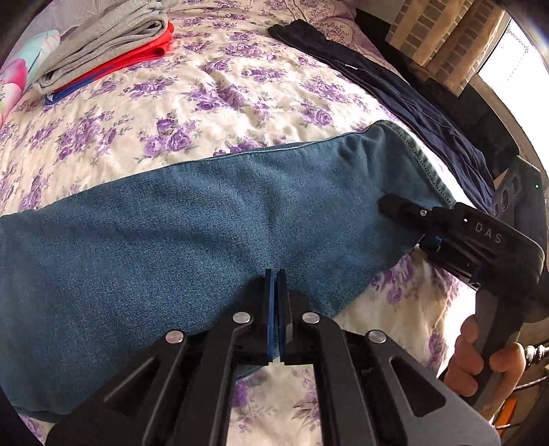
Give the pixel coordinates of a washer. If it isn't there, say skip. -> skip
Is it the case that the surface at 248,323 is closer to the camera than the surface at 245,159? -> yep
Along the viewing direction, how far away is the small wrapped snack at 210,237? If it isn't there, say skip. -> skip
